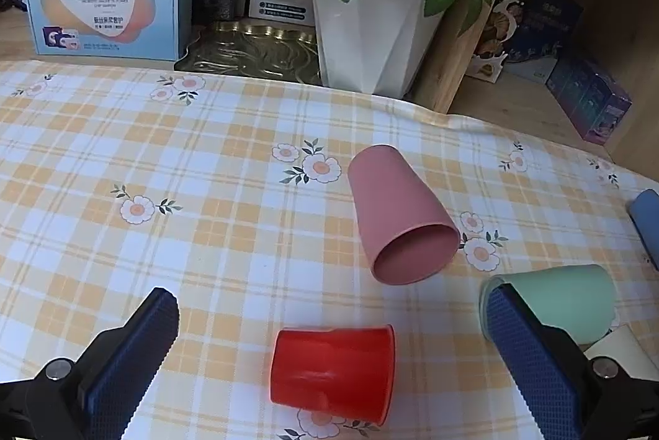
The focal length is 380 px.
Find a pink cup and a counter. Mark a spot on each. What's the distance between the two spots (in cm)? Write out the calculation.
Pink cup: pixel (398, 217), depth ≈ 26.3 cm
Counter: pixel (85, 201), depth ≈ 28.6 cm
Offset across the image ≈ 26.3 cm
Depth offset = 28.6 - 26.3 = 2.3 cm
Distance = √(offset across the image² + depth offset²) = √(26.3² + 2.3²) = 26.4 cm
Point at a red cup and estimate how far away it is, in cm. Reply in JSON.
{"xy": [333, 366], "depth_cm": 19.0}
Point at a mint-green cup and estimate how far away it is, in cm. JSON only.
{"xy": [563, 301], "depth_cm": 24.2}
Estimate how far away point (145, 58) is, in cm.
49.8
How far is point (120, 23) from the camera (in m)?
0.455
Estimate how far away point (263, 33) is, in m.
0.606
